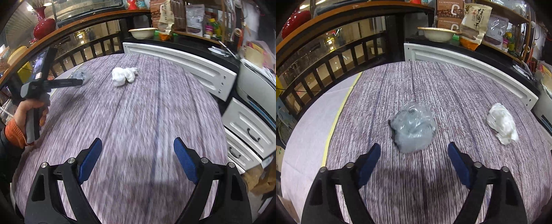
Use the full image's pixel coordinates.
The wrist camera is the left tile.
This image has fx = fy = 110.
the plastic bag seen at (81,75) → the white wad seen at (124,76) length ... 15.9 cm
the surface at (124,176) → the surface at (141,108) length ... 12.8 cm
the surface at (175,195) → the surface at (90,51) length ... 144.7 cm
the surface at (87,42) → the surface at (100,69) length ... 102.6 cm
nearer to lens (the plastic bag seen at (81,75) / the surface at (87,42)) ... the plastic bag seen at (81,75)
